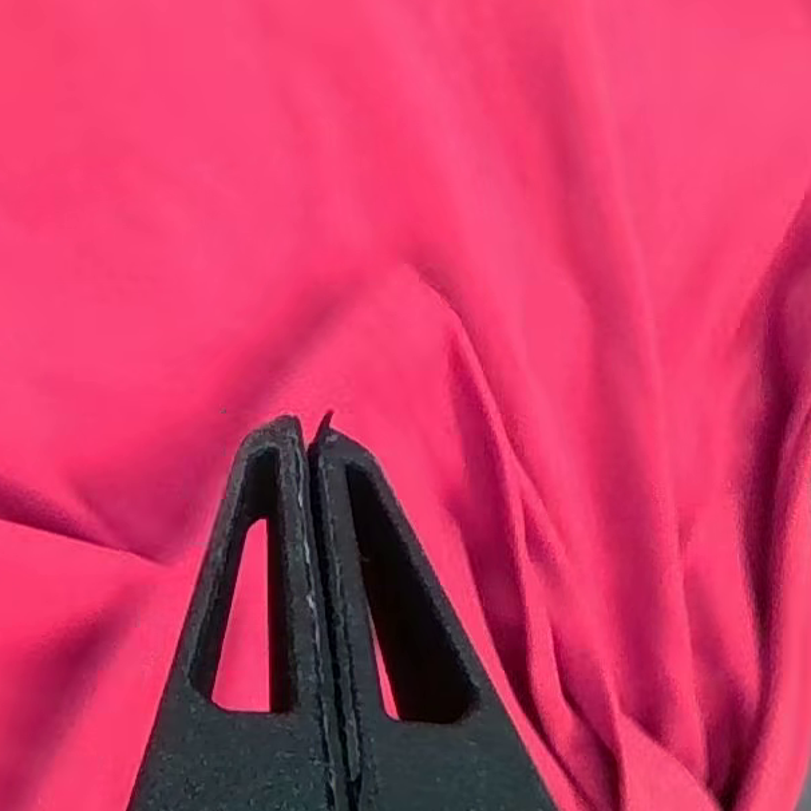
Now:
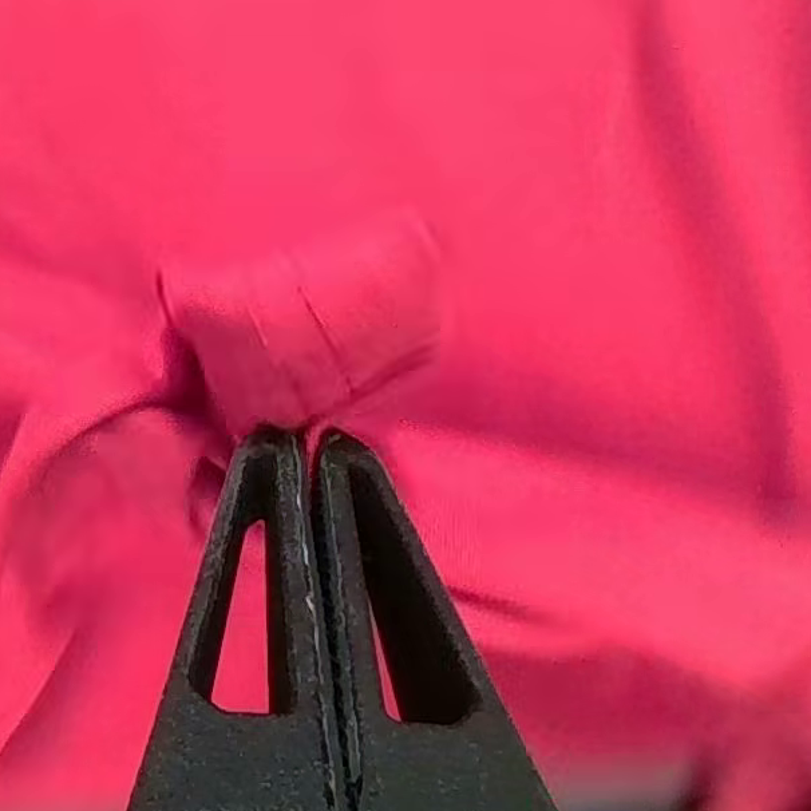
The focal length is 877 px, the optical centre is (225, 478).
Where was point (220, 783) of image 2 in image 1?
on the gripper
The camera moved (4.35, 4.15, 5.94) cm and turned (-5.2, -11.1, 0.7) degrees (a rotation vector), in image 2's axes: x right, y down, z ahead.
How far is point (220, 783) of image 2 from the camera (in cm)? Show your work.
Same point in image 1: it moves with the camera, so can't triangulate
Estimated depth ~ 7.6 cm
